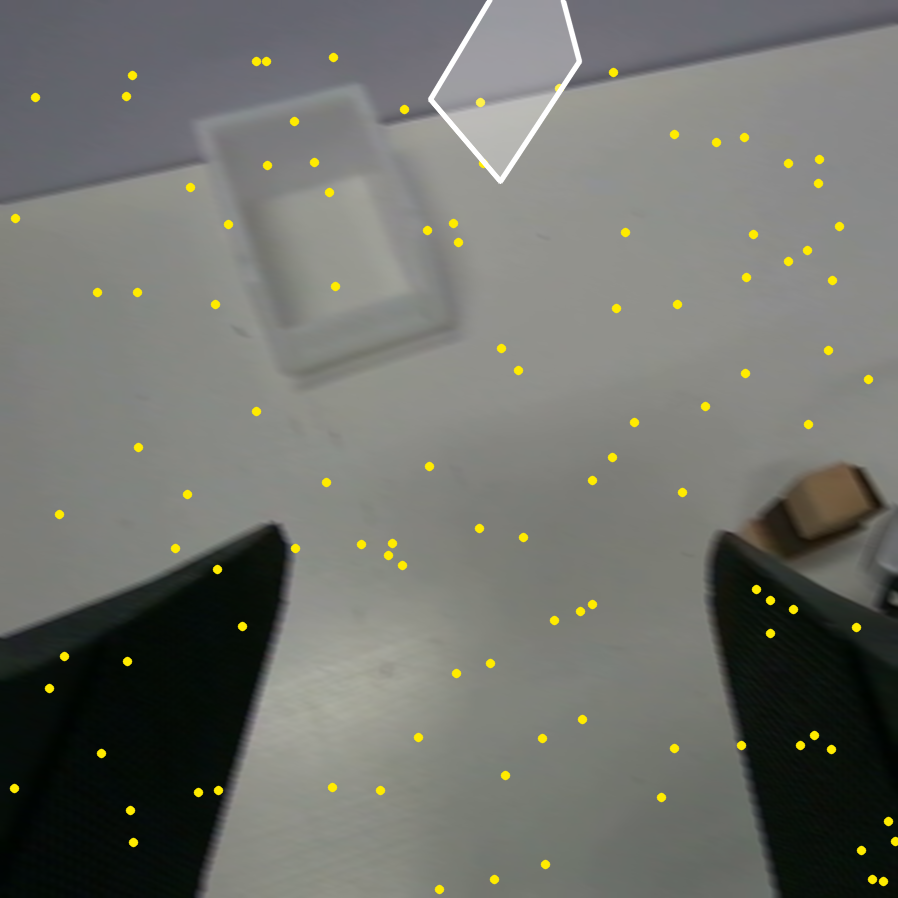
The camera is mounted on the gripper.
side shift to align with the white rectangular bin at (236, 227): 18 centimetres to the left
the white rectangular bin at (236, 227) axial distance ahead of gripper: 33 centimetres
